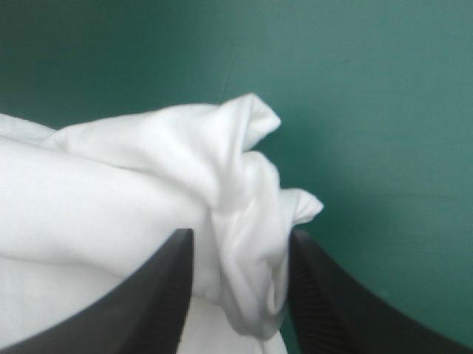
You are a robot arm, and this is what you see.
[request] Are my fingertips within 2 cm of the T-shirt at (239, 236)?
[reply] yes
